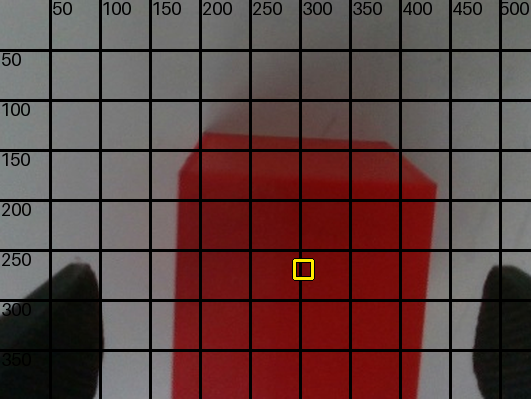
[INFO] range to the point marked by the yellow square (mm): 119
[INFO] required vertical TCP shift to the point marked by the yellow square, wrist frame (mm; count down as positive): -8
